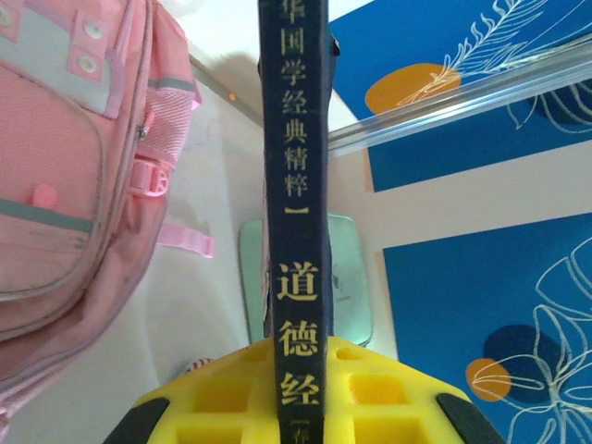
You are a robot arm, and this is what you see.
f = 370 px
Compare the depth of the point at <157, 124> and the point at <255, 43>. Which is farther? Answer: The point at <255, 43>.
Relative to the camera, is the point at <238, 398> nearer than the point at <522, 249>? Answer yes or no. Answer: Yes.
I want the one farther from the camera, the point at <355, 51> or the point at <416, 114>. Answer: The point at <416, 114>.
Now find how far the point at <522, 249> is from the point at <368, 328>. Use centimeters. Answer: About 27.6 centimetres.
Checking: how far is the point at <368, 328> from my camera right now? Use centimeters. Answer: About 62.0 centimetres.
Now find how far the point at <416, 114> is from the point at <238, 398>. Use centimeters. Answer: About 68.0 centimetres.
